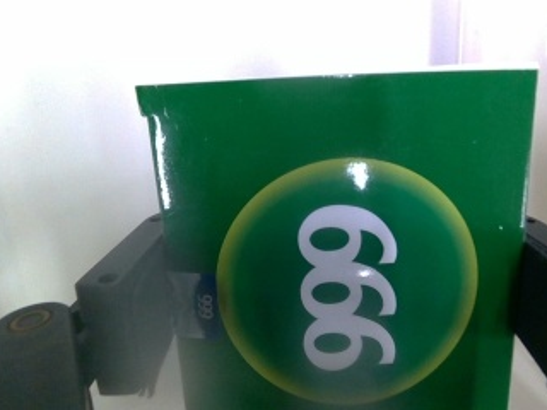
camera-to-spot at pixel <477, 103> distance	2.6 in
the spot at pixel <103, 110> z distance from camera	8.2 in
depth at the spot at pixel <76, 117>	8.3 in
line length the spot at pixel <477, 103> to the spot at pixel <183, 267>	2.6 in
lens-to-spot at pixel <395, 94> distance	2.6 in
the spot at pixel <76, 117> to the spot at pixel <477, 207> dist	8.3 in
distance camera to the spot at pixel <474, 304>	2.9 in
the spot at pixel <183, 267> distance from lens	3.2 in
